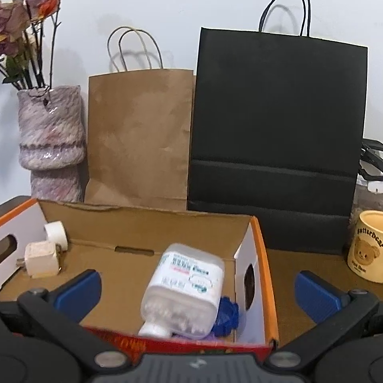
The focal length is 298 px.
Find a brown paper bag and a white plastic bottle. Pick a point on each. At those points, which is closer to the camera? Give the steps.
Brown paper bag: at (139, 138), depth ≈ 48.4 cm
White plastic bottle: at (182, 287), depth ≈ 24.0 cm
Comparison: 24.0 < 48.4
Answer: white plastic bottle
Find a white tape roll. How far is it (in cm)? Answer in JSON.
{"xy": [55, 232], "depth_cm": 37.5}
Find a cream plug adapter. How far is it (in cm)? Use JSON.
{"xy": [41, 260], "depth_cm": 32.9}
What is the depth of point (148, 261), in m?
0.400
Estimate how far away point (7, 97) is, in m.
0.576
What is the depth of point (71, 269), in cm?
36.2
